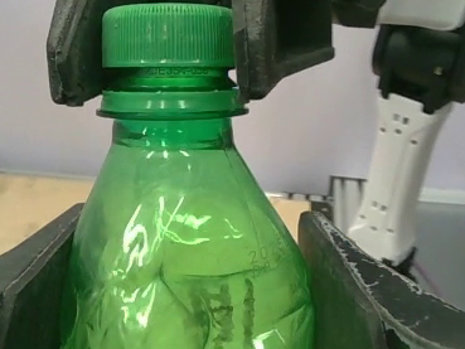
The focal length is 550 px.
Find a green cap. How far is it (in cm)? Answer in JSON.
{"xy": [155, 34], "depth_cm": 10.5}
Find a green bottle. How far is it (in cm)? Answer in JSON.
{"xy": [188, 308], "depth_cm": 10.1}
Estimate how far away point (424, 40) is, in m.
0.492
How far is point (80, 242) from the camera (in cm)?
11.2
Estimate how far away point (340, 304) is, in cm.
9.5
